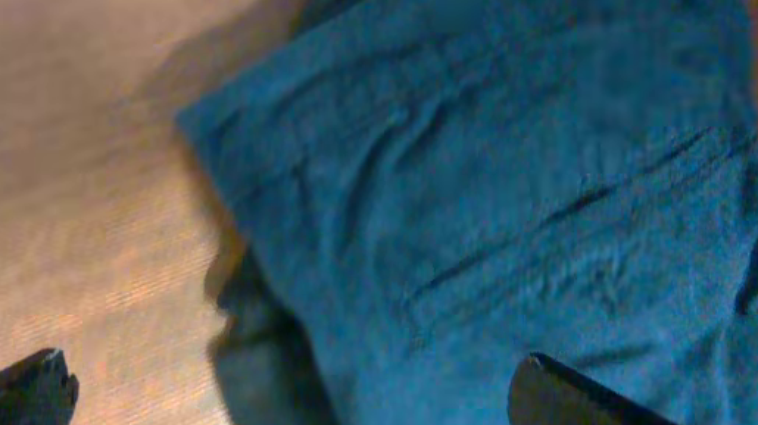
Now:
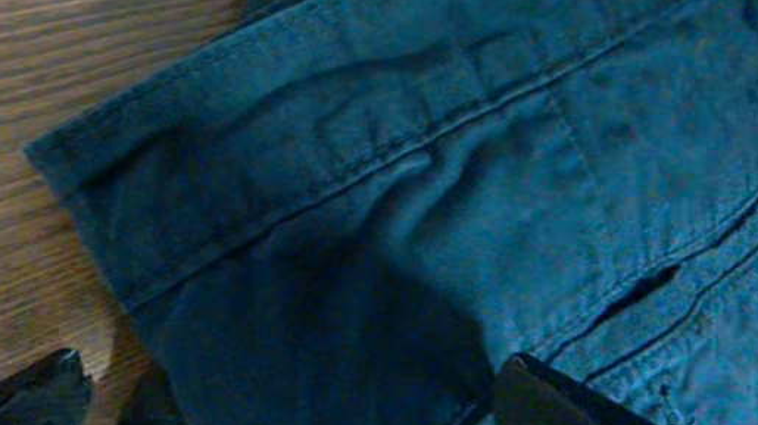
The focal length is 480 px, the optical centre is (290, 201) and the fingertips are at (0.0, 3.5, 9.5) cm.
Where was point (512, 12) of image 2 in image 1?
[464, 17]
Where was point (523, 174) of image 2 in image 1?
[473, 120]
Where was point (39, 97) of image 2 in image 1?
[175, 91]
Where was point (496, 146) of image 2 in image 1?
[453, 103]
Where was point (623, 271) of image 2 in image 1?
[563, 188]
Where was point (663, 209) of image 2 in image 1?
[594, 144]
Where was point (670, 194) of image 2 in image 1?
[599, 133]
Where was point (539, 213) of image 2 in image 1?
[487, 146]
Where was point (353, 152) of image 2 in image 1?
[360, 111]
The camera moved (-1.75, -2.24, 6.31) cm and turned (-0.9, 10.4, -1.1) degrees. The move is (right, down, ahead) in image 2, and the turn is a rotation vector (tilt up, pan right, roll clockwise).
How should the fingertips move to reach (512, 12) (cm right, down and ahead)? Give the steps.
In image 1: (464, 17)
Lens distortion: small
Corrected for the turn = (464, 17) rotated by (0.9, -10.4, 1.1) degrees = (375, 20)
Shift in x = 375 - 512 = -137 px
Pixels from centre = 375 - 290 = 85 px
Depth = (focal length × move right - pixels from centre × move ahead) / shift = (480 × (-1.75) - 85 × 6.31) / (-137) = (-840 - 536.35) / (-137) = -1376.35 / (-137) = 10.0 cm
Right of the camera = (x - centre x) × depth / focal length = (512 - 290) × 10.0 / 480 = 4.6 cm
Down from the camera = (y - centre y) × depth / focal length = (12 - 201) × 10.0 / 480 = -3.9 cm
From the fingertips = (right, down, depth) - fingertips = (4.6, -3.9, 10.0) - (0.0, 3.5, 9.5) = (4.6, -7.4, 0.5) cm
Between the fingers? no
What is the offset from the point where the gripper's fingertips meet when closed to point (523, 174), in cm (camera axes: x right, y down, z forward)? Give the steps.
In image 1: (473, 120)
Lens distortion: small
Corrected for the turn = (473, 120) rotated by (0.9, -10.4, 1.1) degrees = (381, 119)
Shift in x = 381 - 523 = -142 px
Pixels from centre = 381 - 290 = 91 px
Depth = (focal length × move right - pixels from centre × move ahead) / shift = (480 × (-1.75) - 91 × 6.31) / (-142) = (-840 - 574.21) / (-142) = -1414.21 / (-142) = 10.0 cm
Right of the camera = (x - centre x) × depth / focal length = (523 - 290) × 10.0 / 480 = 4.9 cm
Down from the camera = (y - centre y) × depth / focal length = (174 - 201) × 10.0 / 480 = -0.6 cm
From the fingertips = (right, down, depth) - fingertips = (4.9, -0.6, 10.0) - (0.0, 3.5, 9.5) = (4.9, -4.1, 0.5) cm
Between the fingers? no
